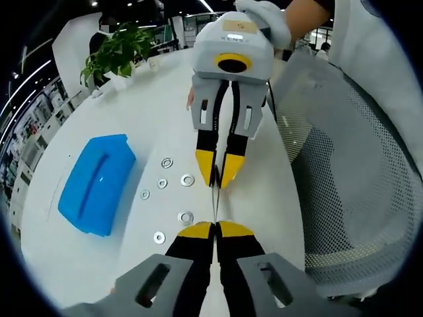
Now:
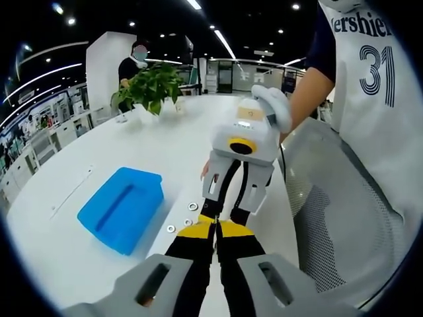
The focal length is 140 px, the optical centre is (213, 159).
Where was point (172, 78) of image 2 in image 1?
[139, 37]
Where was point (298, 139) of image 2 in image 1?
[288, 76]
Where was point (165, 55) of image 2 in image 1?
[137, 21]
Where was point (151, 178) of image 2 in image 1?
[117, 140]
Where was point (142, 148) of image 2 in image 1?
[115, 113]
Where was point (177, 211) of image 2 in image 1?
[150, 172]
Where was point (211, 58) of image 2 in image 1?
[187, 15]
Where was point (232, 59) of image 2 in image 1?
[210, 12]
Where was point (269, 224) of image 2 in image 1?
[263, 175]
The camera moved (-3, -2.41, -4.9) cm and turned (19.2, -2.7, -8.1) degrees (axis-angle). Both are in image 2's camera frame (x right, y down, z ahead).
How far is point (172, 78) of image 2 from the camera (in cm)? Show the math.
In image 1: (139, 37)
Lens distortion: too large to triangulate
Depth by eye ~ 60.8 cm
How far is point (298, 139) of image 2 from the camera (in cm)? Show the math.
In image 1: (288, 76)
Lens distortion: too large to triangulate
Depth by eye ~ 35.0 cm
